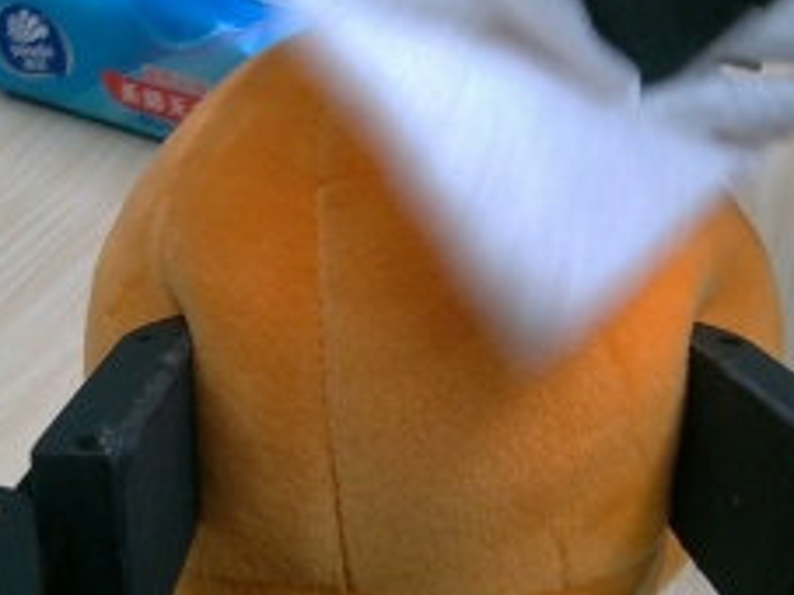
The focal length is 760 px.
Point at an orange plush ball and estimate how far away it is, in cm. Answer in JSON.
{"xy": [435, 551], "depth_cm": 8.0}
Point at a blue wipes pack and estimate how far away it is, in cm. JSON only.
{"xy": [117, 5], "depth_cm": 25.6}
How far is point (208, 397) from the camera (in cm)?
8.6
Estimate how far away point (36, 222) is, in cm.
25.9
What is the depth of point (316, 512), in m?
0.081
